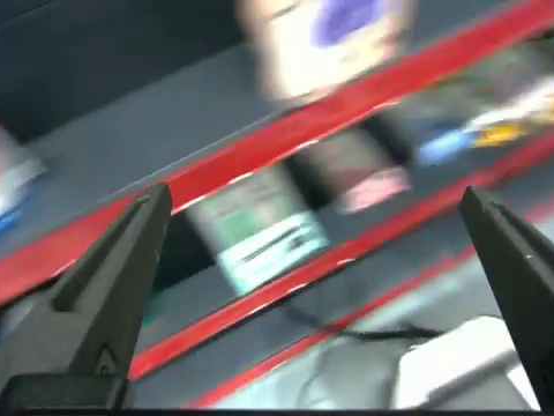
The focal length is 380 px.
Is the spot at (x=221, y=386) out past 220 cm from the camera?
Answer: No
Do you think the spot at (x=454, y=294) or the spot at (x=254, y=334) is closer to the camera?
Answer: The spot at (x=254, y=334)
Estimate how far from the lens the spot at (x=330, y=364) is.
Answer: 107.9 cm
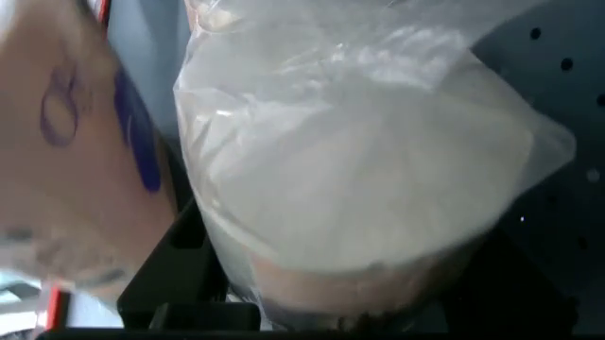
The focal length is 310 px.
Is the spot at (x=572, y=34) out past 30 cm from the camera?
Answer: No
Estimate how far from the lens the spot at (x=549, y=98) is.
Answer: 16.7 cm
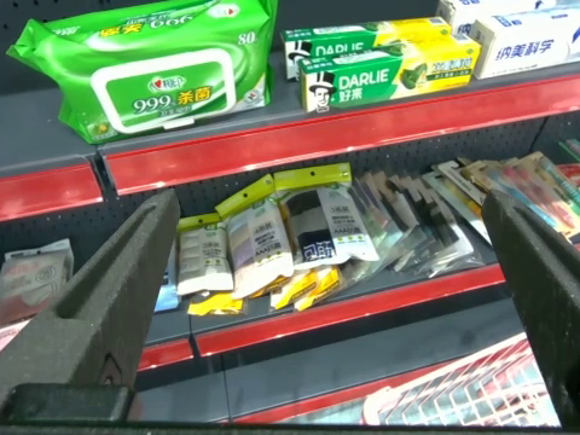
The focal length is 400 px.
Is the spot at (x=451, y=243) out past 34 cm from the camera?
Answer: Yes
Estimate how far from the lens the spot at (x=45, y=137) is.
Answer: 39.9 cm
